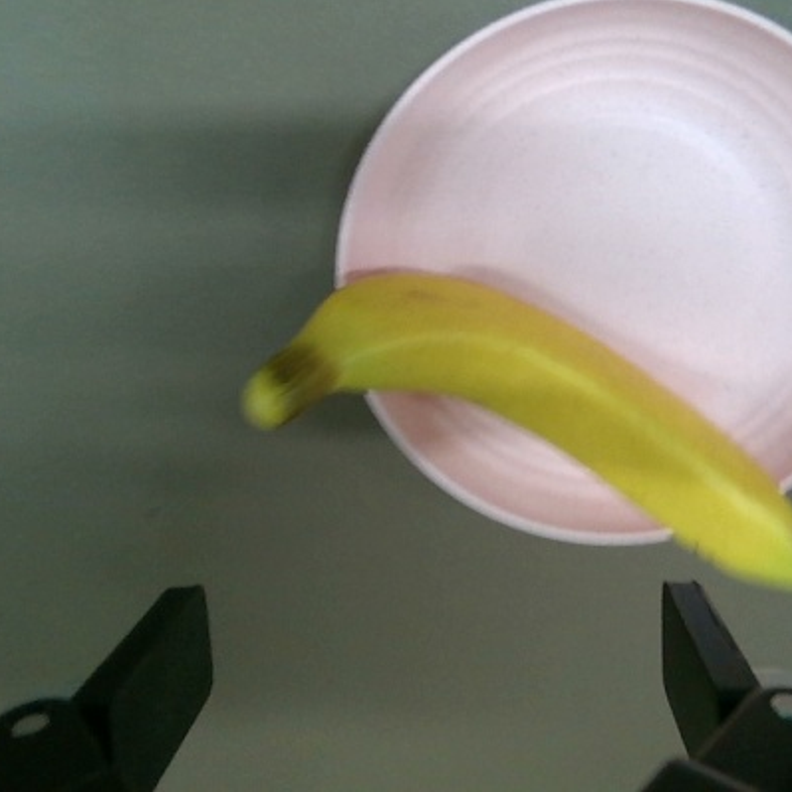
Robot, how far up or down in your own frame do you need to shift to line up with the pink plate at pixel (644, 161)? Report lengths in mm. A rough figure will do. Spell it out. Up by one hundred two millimetres
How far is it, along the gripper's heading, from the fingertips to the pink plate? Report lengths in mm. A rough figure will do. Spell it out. One hundred thirteen millimetres
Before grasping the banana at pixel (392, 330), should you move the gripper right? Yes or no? No
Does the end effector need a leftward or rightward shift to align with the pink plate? Right
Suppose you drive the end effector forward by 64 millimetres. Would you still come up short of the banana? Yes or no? Yes
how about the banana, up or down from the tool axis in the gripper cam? Up
